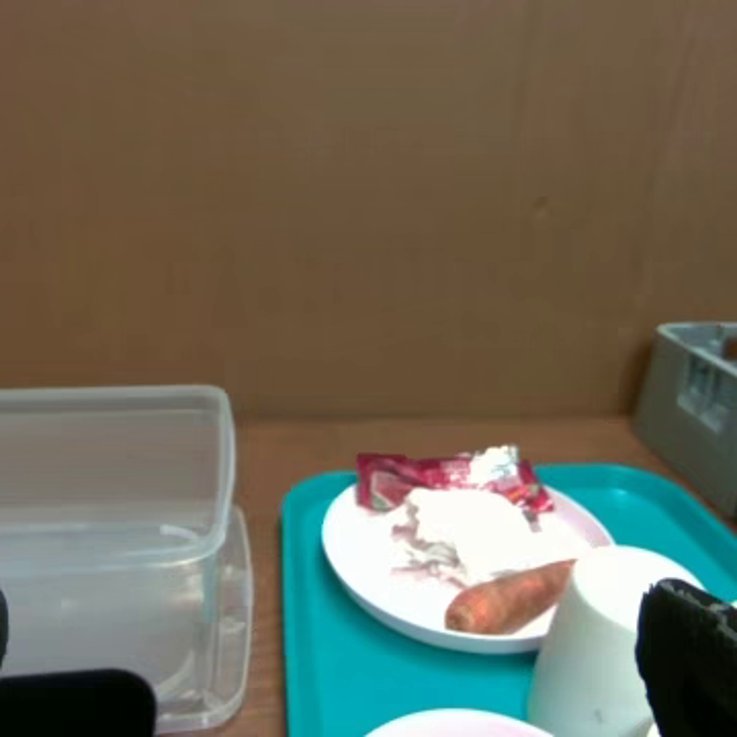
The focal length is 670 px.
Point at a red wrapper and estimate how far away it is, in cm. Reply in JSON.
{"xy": [394, 473], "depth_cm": 46.6}
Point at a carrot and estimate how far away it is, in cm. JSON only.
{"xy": [498, 604], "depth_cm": 36.0}
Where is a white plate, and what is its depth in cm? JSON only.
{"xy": [408, 600], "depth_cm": 39.8}
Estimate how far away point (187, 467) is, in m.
0.46
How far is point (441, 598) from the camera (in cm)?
40.1
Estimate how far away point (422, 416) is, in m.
0.66
